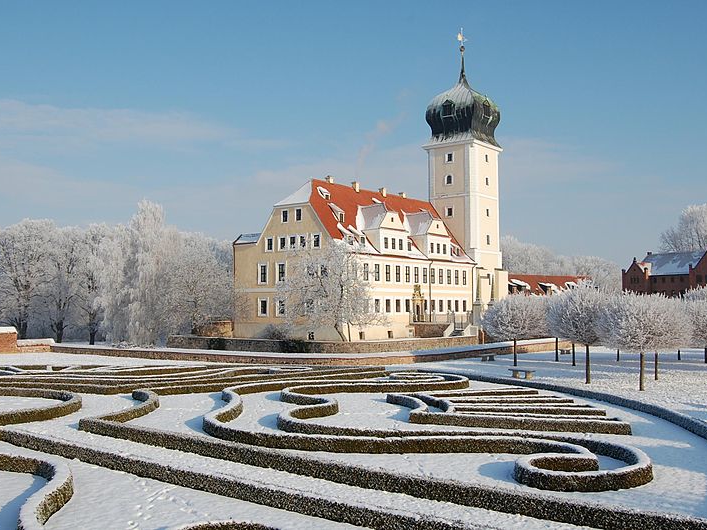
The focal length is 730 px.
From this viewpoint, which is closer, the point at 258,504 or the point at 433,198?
the point at 258,504

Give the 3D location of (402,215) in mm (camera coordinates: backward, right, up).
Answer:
(-58003, 3918, 3958)

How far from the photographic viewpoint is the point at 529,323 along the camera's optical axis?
38975 mm

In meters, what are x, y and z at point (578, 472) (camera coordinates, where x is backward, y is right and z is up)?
(-13.45, 4.17, -3.85)

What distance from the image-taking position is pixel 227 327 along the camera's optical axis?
54.6 metres

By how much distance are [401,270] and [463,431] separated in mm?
37049

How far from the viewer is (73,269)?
6411 cm

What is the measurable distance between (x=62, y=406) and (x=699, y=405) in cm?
1903

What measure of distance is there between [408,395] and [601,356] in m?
24.6

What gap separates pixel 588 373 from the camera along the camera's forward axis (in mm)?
29069

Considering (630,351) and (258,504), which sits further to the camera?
(630,351)

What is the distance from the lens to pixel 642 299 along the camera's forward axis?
29.1 metres

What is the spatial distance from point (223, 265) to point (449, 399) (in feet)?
131

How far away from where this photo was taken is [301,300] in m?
46.3

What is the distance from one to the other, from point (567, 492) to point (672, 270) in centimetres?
7202

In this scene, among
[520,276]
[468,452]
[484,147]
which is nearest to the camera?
[468,452]

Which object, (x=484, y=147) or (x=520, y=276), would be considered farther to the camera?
(x=520, y=276)

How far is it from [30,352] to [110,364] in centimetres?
1143

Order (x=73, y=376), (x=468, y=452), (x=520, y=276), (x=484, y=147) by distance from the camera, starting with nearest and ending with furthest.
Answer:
(x=468, y=452) < (x=73, y=376) < (x=484, y=147) < (x=520, y=276)

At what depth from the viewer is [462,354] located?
1643 inches

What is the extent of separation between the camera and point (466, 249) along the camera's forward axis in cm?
6282

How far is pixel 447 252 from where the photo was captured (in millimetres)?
58724

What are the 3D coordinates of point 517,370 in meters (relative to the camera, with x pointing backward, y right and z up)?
(-30.18, 6.82, -4.39)
